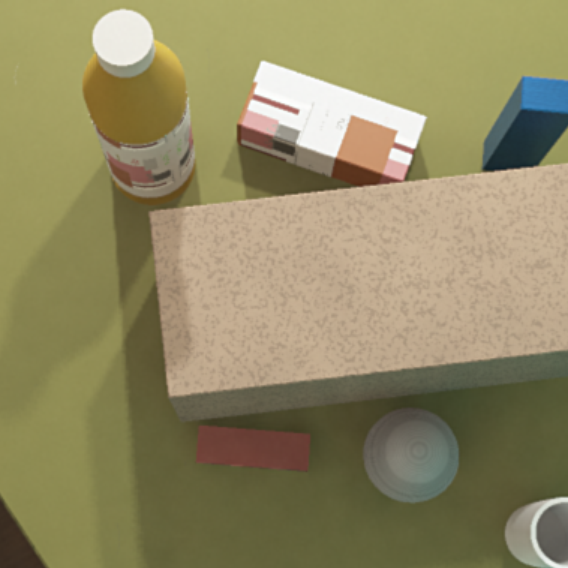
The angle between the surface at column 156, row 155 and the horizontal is 90 deg.
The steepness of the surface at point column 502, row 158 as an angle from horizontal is 90 deg.
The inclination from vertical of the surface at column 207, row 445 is 90 deg.
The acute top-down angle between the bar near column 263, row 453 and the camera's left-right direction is 4 deg.
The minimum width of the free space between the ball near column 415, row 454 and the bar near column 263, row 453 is 1.4in.
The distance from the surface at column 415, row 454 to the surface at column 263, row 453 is 3.9in.
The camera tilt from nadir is 15 deg.
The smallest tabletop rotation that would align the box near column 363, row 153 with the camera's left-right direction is 20 deg.
